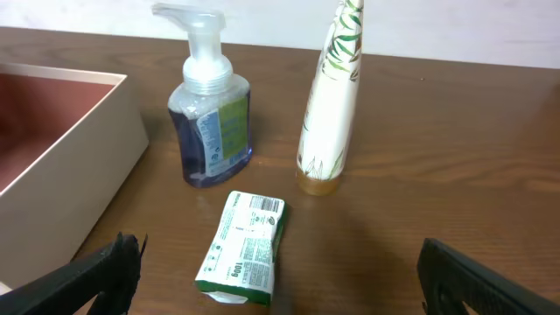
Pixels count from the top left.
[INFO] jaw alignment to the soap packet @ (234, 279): 3.1 cm to the left and 9.1 cm down
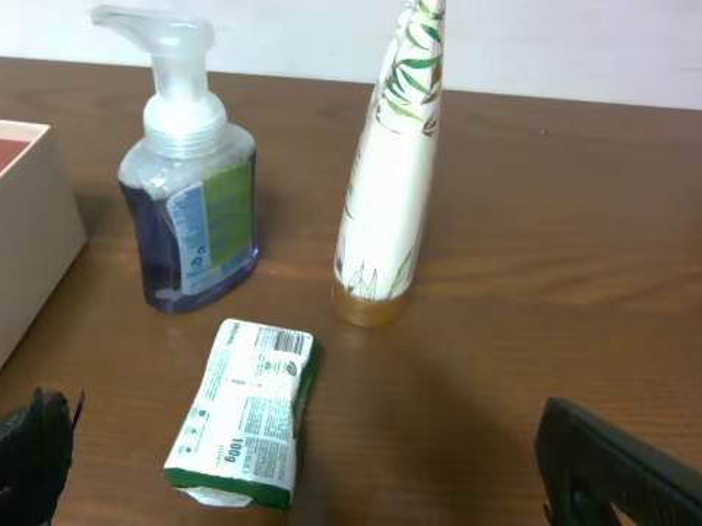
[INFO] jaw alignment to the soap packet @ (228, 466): 3.1 cm to the left and 9.0 cm down
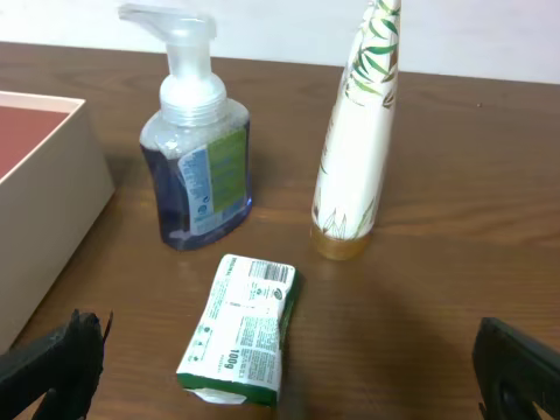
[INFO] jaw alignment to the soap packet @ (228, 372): 3.1 cm to the left and 9.0 cm down
